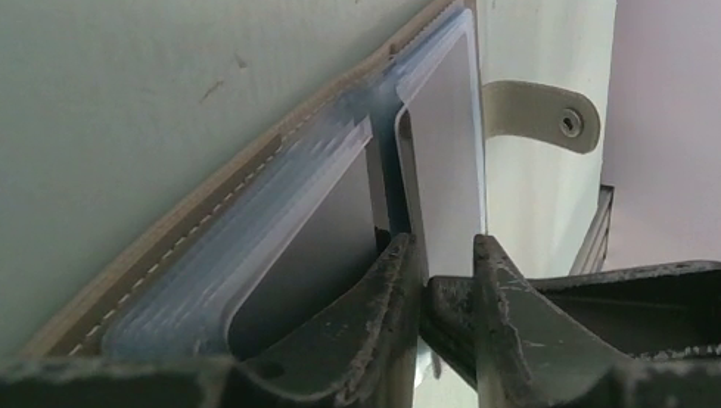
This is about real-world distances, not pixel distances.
### How far is point <83, 285> from point <671, 305>?
13 centimetres.

### How far is point <406, 298> from point <87, 108>?
6 centimetres.

### How far is point <47, 77> from point <270, 55>?
4 centimetres.

### Give me the range from the camera to point <83, 285>.
9 centimetres.

